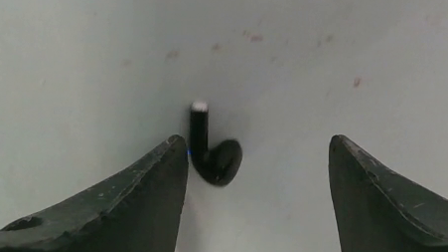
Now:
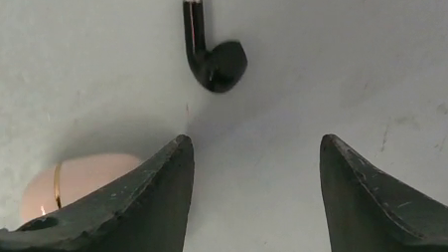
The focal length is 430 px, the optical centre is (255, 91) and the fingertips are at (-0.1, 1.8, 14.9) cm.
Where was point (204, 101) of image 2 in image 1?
[208, 194]
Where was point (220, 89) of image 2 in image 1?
[221, 181]
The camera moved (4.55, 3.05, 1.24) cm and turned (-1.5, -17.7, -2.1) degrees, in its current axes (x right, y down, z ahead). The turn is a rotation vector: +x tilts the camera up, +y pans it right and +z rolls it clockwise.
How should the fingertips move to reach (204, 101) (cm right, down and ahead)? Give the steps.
In image 1: (208, 194)
Lens distortion: small
With the camera's turn undone = (208, 194) rotated by (1.5, 17.7, 2.1) degrees = (338, 184)
Disparity in x = 338 - 204 = 134 px
Pixels from centre = 338 - 255 = 83 px
Depth = (focal length * move right - pixels from centre * move ahead) / disparity = (430 * 4.55 - 83 * 1.24) / 134 = (1956.5 - 102.92) / 134 = 1853.58 / 134 = 13.8 cm
Right of the camera = (x - centre x) * depth / focal length = (204 - 255) * 13.8 / 430 = -1.6 cm
Down from the camera = (y - centre y) * depth / focal length = (101 - 91) * 13.8 / 430 = 0.3 cm
From the fingertips = (right, down, depth) - fingertips = (-1.6, 0.3, 13.8) - (-0.1, 1.8, 14.9) = (-1.5, -1.5, -1.1) cm
If I closed now, would that point be between the fingertips? maybe
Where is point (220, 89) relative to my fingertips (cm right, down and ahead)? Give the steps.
In image 1: (221, 181)
Lens distortion: small
With the camera's turn undone = (221, 181) rotated by (1.5, 17.7, 2.1) degrees = (352, 172)
Disparity in x = 352 - 220 = 132 px
Pixels from centre = 352 - 255 = 97 px
Depth = (focal length * move right - pixels from centre * move ahead) / disparity = (430 * 4.55 - 97 * 1.24) / 132 = (1956.5 - 120.28) / 132 = 1836.22 / 132 = 13.9 cm
Right of the camera = (x - centre x) * depth / focal length = (220 - 255) * 13.9 / 430 = -1.1 cm
Down from the camera = (y - centre y) * depth / focal length = (89 - 91) * 13.9 / 430 = -0.1 cm
From the fingertips = (right, down, depth) - fingertips = (-1.1, -0.1, 13.9) - (-0.1, 1.8, 14.9) = (-1.0, -1.9, -1.0) cm
If I closed now, would that point be between the fingertips? no
